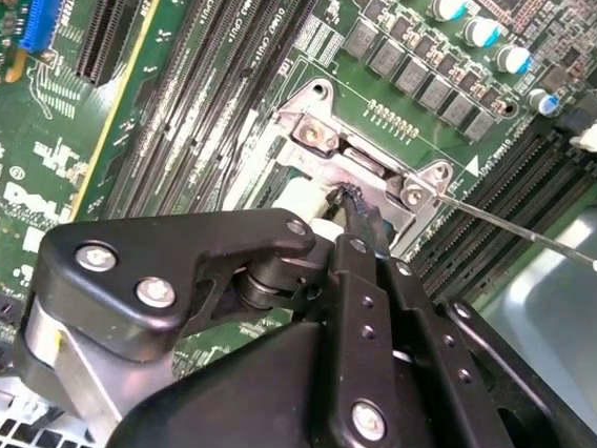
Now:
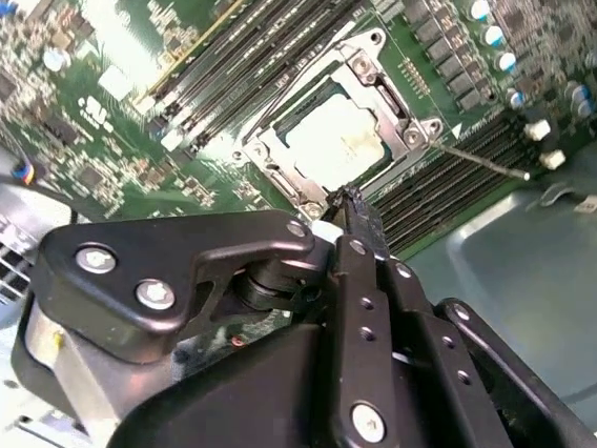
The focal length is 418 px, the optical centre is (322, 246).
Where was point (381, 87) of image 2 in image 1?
[348, 151]
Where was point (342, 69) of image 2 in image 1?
[287, 148]
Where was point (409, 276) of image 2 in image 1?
on the gripper
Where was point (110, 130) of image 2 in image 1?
hidden
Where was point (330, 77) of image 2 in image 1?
[277, 161]
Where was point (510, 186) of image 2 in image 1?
[574, 210]
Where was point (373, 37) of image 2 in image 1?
[317, 89]
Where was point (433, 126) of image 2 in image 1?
[439, 171]
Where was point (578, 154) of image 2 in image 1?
out of view
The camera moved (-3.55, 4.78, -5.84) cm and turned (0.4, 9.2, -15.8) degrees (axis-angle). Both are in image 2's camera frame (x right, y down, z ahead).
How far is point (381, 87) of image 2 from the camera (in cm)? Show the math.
In image 1: (348, 151)
Lens distortion: small
Corrected for the turn = (348, 151) rotated by (-0.4, -9.2, 15.8) degrees = (306, 156)
Parallax in x = 306 - 381 = -75 px
Pixels from centre = 306 - 322 = -16 px
Depth = (focal length × move right - pixels from centre × move ahead) / parallax = (418 × (-3.55) - (-16) × (-5.84)) / (-75) = (-1483.9 - 93.44) / (-75) = -1577.34 / (-75) = 21.0 cm
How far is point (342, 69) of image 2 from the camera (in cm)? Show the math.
In image 1: (287, 148)
Lens distortion: small
Corrected for the turn = (287, 148) rotated by (-0.4, -9.2, 15.8) degrees = (247, 134)
Parallax in x = 247 - 342 = -95 px
Pixels from centre = 247 - 322 = -75 px
Depth = (focal length × move right - pixels from centre × move ahead) / parallax = (418 × (-3.55) - (-75) × (-5.84)) / (-95) = (-1483.9 - 438) / (-95) = -1921.9 / (-95) = 20.2 cm
